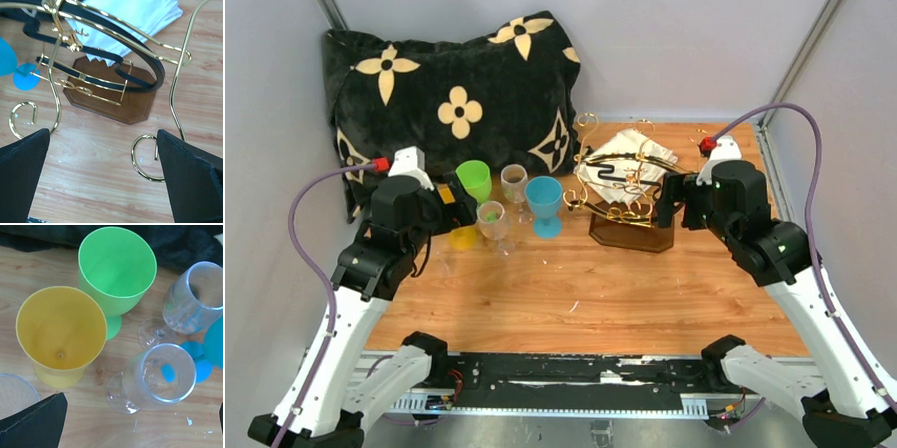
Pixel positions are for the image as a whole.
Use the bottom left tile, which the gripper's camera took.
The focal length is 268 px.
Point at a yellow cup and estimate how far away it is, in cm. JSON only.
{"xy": [61, 331], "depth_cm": 32.9}
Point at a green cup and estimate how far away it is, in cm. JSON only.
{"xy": [117, 262], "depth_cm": 33.5}
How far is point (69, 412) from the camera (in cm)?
39.4
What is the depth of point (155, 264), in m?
0.289
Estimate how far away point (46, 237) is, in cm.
34.8
